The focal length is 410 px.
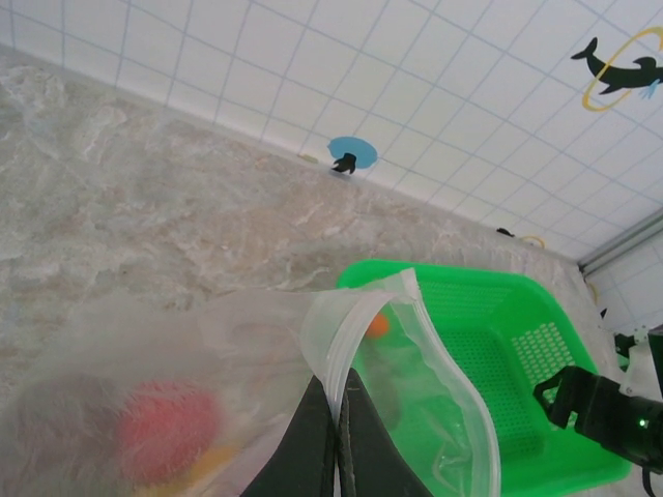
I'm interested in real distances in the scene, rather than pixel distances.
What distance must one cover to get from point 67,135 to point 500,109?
0.62 meters

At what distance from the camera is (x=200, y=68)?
0.59 metres

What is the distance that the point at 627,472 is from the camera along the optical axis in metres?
0.45

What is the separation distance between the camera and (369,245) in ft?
2.06

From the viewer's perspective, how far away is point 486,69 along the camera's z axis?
0.59 m

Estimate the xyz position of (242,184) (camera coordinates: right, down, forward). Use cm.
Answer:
(-12.6, -9.5, 58.7)

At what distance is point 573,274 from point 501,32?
1.800ft

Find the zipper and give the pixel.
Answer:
(345, 347)

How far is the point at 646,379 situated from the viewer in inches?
15.77

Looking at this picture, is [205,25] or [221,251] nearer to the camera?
[221,251]

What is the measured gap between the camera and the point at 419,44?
1.849 feet

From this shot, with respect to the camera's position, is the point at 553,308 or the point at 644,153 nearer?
the point at 553,308

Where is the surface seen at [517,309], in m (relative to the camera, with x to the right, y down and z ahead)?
(0.258, 0.081, 0.557)

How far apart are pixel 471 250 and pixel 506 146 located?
190 millimetres

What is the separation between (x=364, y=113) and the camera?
649 mm

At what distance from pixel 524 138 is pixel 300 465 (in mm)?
743

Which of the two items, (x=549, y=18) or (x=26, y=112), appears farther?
(x=549, y=18)

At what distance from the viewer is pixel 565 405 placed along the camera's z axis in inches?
16.93
